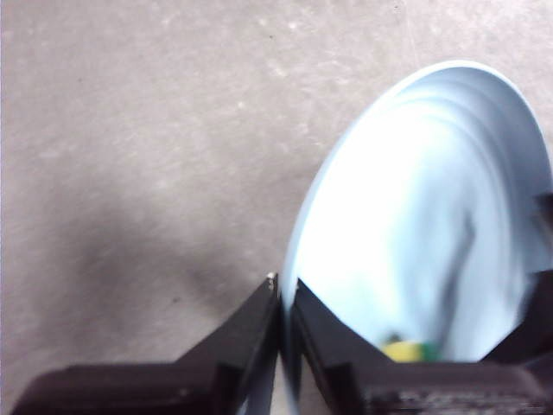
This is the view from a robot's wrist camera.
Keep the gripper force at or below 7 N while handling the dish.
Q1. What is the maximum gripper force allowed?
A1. 7 N

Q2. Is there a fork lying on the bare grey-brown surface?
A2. No, there isn't one.

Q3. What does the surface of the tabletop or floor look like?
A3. Mottled, with small specks

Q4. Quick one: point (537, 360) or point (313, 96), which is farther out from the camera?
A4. point (313, 96)

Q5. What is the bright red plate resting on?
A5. The plate is pale blue-white, not red; it's over a grey-brown surface.

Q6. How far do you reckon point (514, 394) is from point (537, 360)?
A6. 166 millimetres

